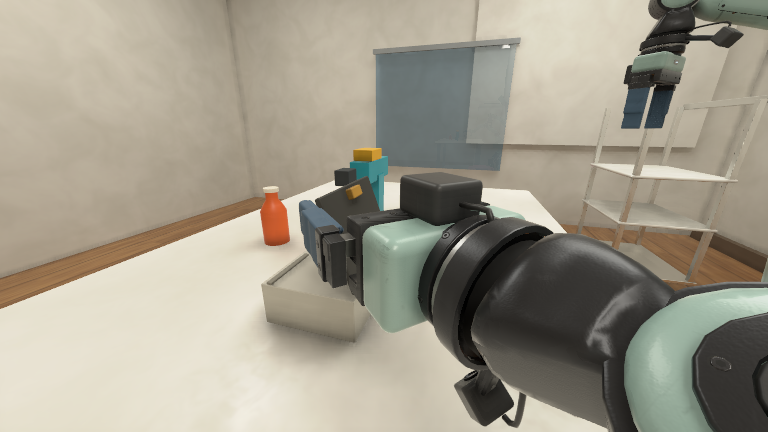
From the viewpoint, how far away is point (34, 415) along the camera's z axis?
24.9 cm

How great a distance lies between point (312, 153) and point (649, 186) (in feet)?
13.028

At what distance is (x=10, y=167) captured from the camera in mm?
2015

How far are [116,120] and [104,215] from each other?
91.0 centimetres

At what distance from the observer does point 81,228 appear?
2.424 metres

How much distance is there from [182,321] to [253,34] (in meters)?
4.365

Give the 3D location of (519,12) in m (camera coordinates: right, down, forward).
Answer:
(1.334, -2.004, 2.678)

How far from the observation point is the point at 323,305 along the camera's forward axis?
1.082 ft

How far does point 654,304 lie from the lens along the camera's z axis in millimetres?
72

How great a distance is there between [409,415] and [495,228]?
229 mm

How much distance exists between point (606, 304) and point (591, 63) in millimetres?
3549

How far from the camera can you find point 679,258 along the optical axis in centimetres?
235.9

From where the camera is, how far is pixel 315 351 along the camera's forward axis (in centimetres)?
32.2

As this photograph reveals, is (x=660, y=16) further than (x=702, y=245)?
No

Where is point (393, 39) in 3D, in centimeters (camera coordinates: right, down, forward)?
(11.0, -203.5, 313.6)

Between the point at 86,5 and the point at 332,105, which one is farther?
the point at 332,105

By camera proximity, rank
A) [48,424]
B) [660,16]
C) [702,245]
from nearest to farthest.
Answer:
[48,424] → [660,16] → [702,245]

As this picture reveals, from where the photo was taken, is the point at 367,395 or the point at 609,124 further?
the point at 609,124

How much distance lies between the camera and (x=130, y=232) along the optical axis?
278.6 centimetres

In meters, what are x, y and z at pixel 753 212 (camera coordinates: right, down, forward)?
(3.138, -0.030, 2.310)

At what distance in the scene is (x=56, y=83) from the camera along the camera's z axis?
2.197 meters

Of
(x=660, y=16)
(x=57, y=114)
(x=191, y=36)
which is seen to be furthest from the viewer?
(x=191, y=36)

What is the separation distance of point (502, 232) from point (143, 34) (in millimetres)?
4042
